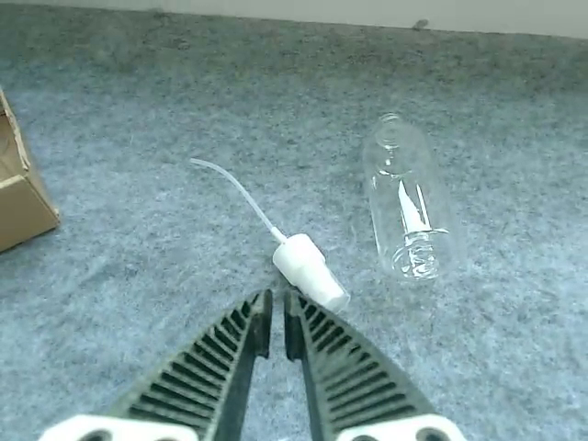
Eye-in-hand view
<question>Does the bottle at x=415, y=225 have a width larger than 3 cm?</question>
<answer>yes</answer>
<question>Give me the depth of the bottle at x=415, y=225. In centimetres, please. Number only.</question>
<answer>24.0</answer>
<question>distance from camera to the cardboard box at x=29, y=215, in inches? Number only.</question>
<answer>9.0</answer>
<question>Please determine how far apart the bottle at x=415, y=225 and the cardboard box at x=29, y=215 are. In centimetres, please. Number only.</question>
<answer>21.6</answer>
